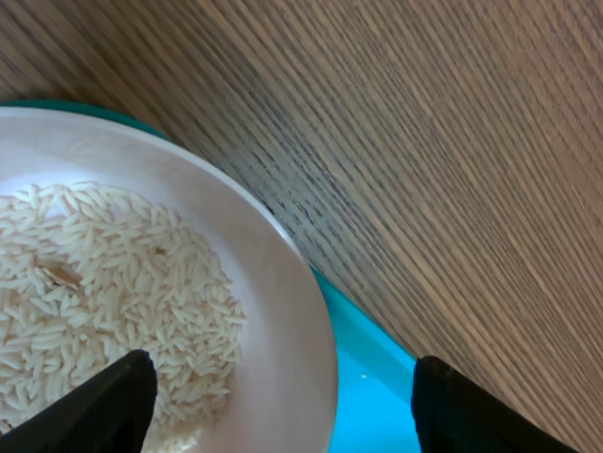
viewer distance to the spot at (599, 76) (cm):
17.5
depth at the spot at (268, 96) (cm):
13.0
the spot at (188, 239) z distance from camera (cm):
11.8
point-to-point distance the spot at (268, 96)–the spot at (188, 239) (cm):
5.2
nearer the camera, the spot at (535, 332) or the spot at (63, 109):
spot at (63, 109)
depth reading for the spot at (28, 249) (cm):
10.7
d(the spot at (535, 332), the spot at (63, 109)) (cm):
20.3
